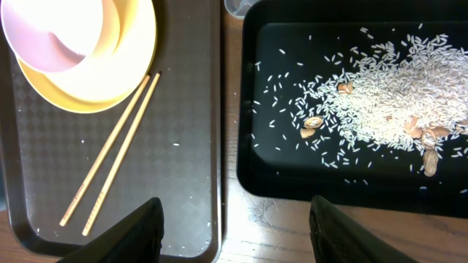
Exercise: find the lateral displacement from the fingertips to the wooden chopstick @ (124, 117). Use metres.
0.132m left
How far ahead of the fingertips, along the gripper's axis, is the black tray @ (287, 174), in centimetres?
15.0cm
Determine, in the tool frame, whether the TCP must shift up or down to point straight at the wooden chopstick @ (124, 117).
down
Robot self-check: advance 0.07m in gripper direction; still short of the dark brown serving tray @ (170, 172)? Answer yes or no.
yes
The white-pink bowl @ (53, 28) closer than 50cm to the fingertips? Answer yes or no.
yes
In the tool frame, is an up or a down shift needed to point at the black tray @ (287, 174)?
down
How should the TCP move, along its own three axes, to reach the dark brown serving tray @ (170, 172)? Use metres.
0.076m left, then 0.095m down, then 0.169m forward
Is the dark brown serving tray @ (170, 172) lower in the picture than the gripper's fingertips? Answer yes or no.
no
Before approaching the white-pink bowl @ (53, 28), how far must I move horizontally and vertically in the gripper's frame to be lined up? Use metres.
0.217m left, then 0.066m up
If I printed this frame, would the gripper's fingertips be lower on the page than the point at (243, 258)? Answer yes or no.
no
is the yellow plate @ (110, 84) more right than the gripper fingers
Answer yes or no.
no
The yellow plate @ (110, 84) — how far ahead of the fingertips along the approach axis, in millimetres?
210mm
